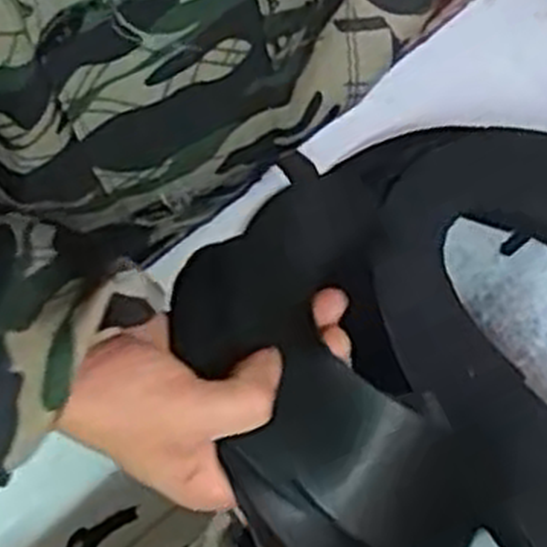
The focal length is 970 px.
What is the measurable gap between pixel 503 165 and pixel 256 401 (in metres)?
0.25

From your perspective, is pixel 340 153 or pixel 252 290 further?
pixel 340 153

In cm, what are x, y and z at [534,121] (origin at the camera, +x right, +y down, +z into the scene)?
(15.9, -9.3, 57.7)

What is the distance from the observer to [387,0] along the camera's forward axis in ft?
1.55

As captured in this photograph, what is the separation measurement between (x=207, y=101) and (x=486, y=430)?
0.24 m

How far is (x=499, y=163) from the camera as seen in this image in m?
0.55

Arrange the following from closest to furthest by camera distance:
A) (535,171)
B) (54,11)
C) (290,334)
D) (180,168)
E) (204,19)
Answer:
1. (54,11)
2. (204,19)
3. (290,334)
4. (180,168)
5. (535,171)

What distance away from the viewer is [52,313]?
369 mm

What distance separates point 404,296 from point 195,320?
15.5 centimetres

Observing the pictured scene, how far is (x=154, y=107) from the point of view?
0.39m

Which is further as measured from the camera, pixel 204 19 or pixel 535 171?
pixel 535 171

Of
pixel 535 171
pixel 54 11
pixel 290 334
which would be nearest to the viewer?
pixel 54 11

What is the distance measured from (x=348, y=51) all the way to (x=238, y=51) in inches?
3.86

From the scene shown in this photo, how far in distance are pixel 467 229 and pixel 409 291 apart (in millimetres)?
70

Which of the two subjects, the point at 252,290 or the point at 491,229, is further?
the point at 491,229

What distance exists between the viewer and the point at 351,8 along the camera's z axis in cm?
47.0

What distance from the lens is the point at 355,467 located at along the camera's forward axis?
1.274 feet

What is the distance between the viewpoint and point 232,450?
0.39 meters

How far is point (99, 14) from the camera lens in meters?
0.33

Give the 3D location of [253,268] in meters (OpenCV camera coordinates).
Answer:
(-0.008, -0.002, 0.415)

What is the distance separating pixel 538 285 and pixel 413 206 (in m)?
0.10

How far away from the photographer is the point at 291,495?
390 millimetres

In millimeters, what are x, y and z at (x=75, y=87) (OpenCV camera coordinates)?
(-71, -67, 354)
